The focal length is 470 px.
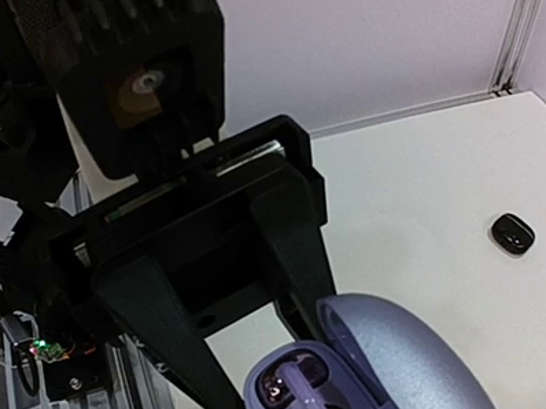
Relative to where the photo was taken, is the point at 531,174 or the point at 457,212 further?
the point at 531,174

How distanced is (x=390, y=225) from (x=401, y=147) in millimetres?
143

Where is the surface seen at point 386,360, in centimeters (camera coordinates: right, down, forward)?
(2.2, 3.0, 8.6)

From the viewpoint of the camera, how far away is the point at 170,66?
0.092 m

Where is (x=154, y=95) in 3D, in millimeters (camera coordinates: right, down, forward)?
(-26, -24, 98)

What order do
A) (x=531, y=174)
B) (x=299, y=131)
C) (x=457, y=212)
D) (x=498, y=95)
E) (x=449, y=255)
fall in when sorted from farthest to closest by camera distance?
(x=498, y=95)
(x=531, y=174)
(x=457, y=212)
(x=449, y=255)
(x=299, y=131)

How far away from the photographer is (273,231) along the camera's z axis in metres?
0.137

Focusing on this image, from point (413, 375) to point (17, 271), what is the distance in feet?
1.150

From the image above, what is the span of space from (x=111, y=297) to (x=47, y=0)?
116 millimetres

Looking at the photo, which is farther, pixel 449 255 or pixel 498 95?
pixel 498 95

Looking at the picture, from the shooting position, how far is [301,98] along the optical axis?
0.665 metres

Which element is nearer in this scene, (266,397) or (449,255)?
(266,397)

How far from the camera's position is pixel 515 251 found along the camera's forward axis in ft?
1.647

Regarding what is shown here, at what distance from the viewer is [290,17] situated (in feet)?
1.849

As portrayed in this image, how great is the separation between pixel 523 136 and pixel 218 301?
25.25 inches

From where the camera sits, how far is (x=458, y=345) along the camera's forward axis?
43.7 cm

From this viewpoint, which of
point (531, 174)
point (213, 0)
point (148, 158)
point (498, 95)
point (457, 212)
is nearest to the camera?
point (213, 0)

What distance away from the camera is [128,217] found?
145 millimetres

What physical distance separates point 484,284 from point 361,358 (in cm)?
45.0

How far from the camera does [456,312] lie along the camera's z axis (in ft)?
1.514

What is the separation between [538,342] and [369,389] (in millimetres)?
431

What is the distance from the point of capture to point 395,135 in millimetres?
647

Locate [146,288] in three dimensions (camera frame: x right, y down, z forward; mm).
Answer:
(-36, 24, 129)
